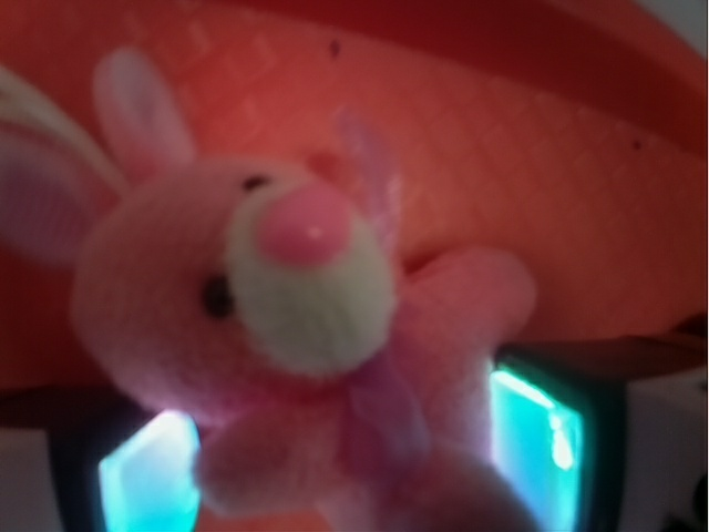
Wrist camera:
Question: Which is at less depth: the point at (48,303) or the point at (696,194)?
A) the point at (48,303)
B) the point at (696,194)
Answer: A

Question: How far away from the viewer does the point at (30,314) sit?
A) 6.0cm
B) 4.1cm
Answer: A

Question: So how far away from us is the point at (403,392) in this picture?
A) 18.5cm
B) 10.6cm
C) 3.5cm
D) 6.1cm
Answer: D

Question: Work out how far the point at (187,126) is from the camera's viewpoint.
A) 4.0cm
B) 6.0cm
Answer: B

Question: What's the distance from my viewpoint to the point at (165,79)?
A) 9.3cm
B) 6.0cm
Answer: B

